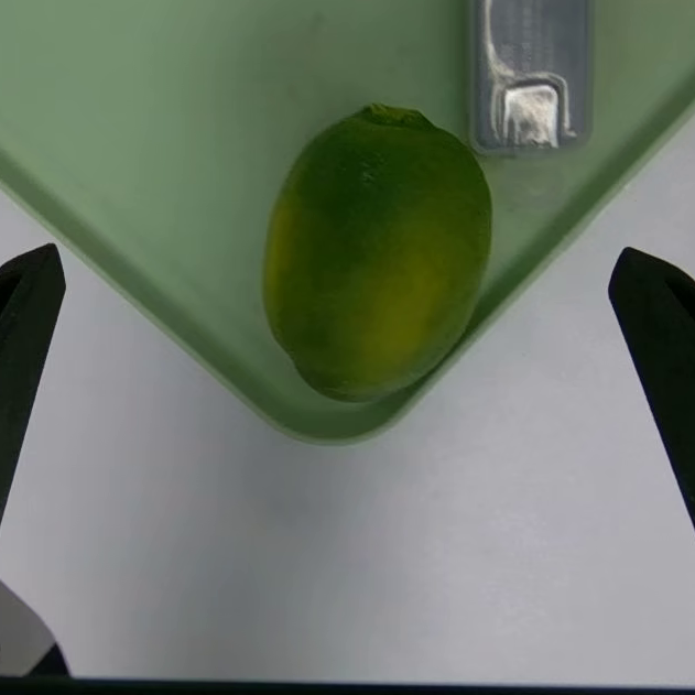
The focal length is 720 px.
Not the length, the width: how wide is the green fruit at 381,217? (in centimeters)
6.0 cm
Roughly how long would you say the green fruit at 381,217 is? (in centimeters)
8.4 cm
Please tell me whether the green fruit at 381,217 or the light green tray at 127,43 is farther from the camera.
the light green tray
